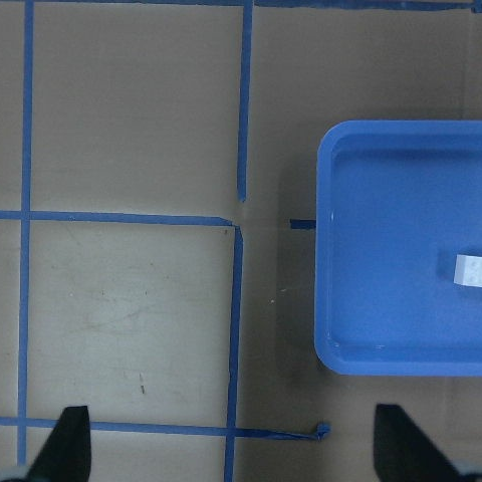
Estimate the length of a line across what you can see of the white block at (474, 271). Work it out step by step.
Physical span ≈ 3.1 cm
Opposite edges: (473, 285), (476, 256)
Span in the image = √((476 − 473)² + (285 − 256)²) = 29 px
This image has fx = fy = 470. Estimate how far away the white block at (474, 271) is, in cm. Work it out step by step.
Depth = focal length × physical span ÷ span in the image = 470 × 3.1 ÷ 29 = 50.2 cm
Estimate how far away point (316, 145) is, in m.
0.51
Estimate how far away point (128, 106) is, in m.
0.52
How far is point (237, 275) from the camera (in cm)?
52.3
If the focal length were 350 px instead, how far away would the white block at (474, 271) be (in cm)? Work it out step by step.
Depth = focal length × physical span ÷ span in the image = 350 × 3.1 ÷ 29 = 37.4 cm
